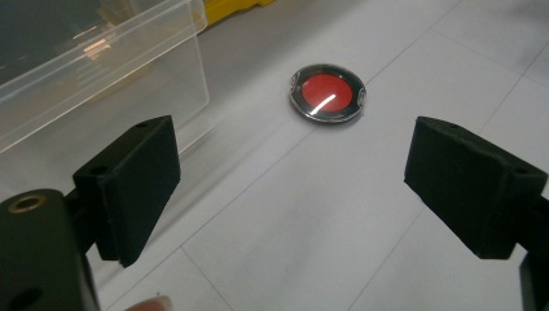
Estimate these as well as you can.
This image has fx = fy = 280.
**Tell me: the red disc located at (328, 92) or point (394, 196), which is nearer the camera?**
Point (394, 196) is in front.

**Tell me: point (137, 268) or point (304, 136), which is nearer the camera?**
Point (137, 268) is in front.

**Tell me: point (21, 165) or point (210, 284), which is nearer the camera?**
Point (210, 284) is in front.

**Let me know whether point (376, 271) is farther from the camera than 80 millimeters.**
Yes.

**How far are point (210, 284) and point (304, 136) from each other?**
Just about 118 millimeters.

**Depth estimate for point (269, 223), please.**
I'd say 178 millimeters.

